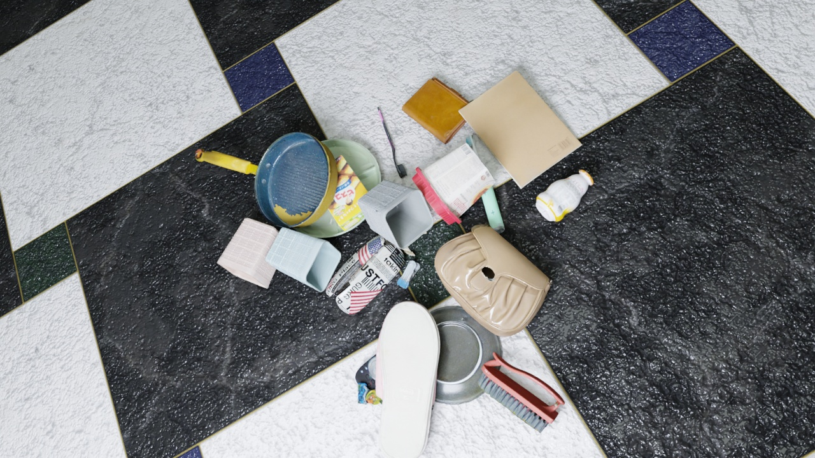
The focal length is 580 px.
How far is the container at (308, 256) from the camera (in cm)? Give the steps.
Edges: (273, 240), (334, 272)
True size: about 13.6 cm
Size in pixels = sqrt((334 - 273)^2 + (272 - 240)^2) = 69 px
Distance = focal length * true size / size in pixels = 580 * 13.6 / 69 = 114.3 cm
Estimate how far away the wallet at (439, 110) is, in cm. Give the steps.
Edges: (417, 91), (461, 126)
True size: about 12.1 cm
Size in pixels = sqrt((461 - 417)^2 + (126 - 91)^2) = 56 px
Distance = focal length * true size / size in pixels = 580 * 12.1 / 56 = 125.3 cm
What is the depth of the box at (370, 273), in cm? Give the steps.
Edges: (340, 309), (401, 250)
True size: about 16.7 cm
Size in pixels = sqrt((401 - 340)^2 + (309 - 250)^2) = 85 px
Distance = focal length * true size / size in pixels = 580 * 16.7 / 85 = 114.0 cm
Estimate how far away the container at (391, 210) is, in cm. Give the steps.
Edges: (376, 185), (419, 238)
True size: about 13.0 cm
Size in pixels = sqrt((419 - 376)^2 + (238 - 185)^2) = 68 px
Distance = focal length * true size / size in pixels = 580 * 13.0 / 68 = 110.9 cm
